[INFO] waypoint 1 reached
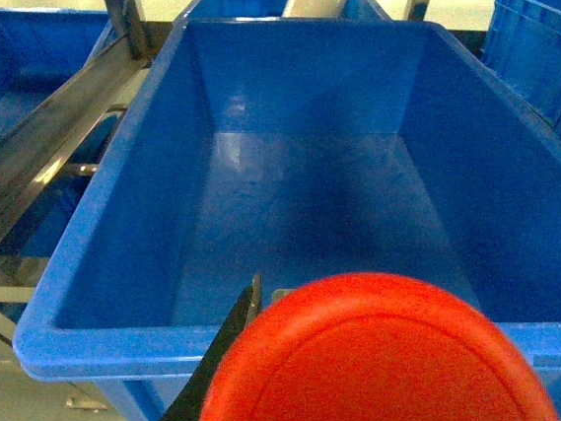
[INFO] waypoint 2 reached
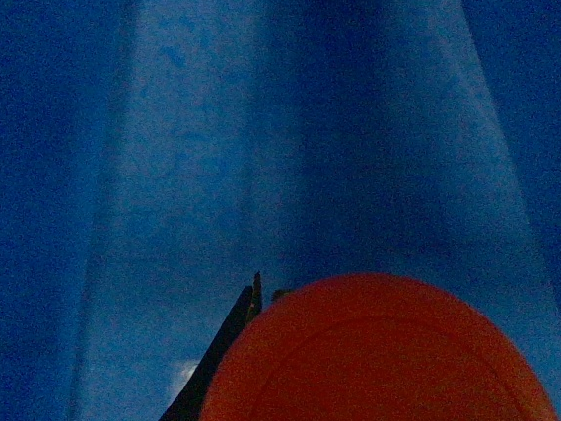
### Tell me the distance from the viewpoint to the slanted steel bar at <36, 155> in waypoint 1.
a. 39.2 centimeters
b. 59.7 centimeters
b

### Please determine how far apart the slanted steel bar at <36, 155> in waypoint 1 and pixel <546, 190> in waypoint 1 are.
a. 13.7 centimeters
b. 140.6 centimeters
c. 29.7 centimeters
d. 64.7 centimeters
d

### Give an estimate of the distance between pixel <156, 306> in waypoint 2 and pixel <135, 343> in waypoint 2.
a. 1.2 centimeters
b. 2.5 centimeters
b

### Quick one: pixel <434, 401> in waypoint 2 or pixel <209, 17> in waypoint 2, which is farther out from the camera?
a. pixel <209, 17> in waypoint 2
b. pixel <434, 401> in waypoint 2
a

